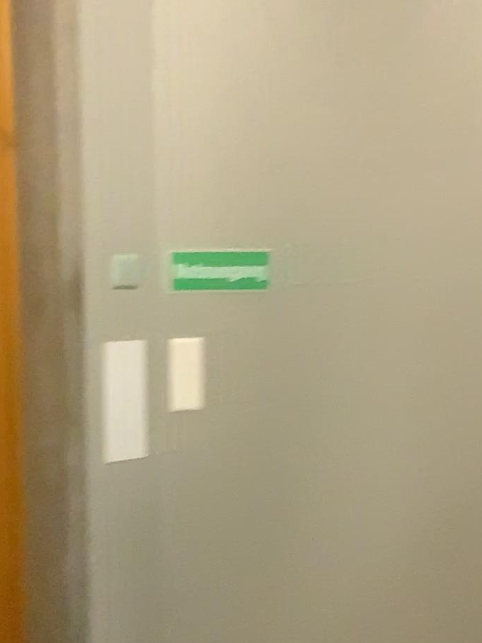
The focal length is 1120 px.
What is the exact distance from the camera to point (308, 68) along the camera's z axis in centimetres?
315

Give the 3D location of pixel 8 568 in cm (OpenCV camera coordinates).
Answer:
(-63, 67, 301)

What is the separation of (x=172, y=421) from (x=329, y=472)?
0.49 metres

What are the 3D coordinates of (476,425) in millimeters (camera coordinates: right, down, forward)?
(679, 302, 3253)

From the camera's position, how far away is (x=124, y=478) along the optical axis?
10.1 ft

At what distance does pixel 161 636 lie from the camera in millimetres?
3155

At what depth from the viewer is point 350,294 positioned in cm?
321

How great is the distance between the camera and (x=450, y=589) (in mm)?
3285

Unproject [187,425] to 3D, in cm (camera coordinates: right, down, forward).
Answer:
(-15, 29, 314)

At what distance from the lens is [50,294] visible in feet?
9.45

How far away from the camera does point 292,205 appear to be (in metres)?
3.17

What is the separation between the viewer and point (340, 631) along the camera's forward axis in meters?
3.28

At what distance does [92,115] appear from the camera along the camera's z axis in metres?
2.92
